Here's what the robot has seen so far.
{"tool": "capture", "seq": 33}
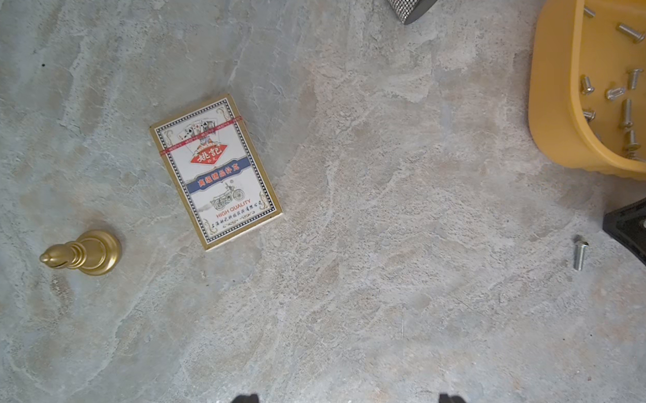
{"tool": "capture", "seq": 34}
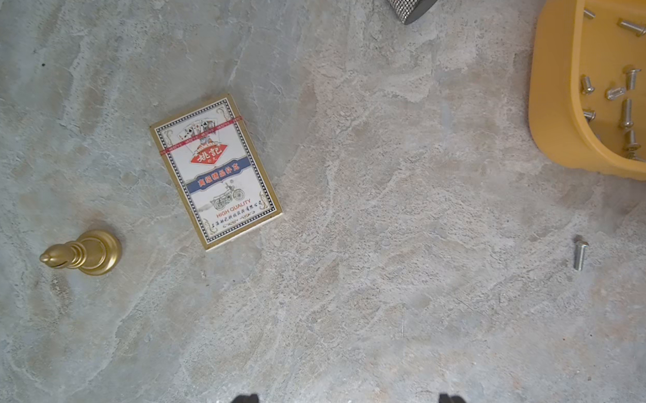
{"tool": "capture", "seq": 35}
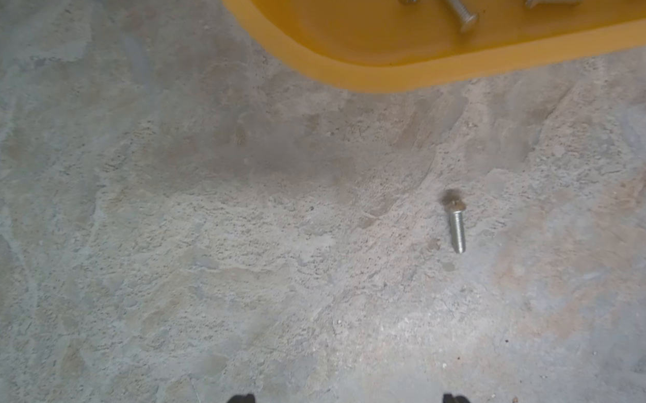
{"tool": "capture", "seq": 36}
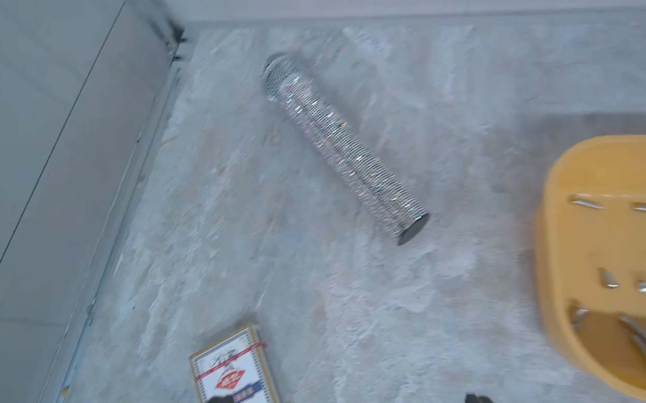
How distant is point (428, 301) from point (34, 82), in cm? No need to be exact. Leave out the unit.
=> 41
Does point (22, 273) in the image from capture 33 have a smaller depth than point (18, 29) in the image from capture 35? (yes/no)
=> No.
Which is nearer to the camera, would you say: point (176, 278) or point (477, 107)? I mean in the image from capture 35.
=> point (477, 107)
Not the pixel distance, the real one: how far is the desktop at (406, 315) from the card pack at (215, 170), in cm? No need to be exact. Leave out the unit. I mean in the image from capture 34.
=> 17
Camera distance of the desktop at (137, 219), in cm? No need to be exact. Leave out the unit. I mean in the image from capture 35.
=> 17
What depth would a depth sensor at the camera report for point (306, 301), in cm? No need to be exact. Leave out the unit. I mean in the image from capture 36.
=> 30
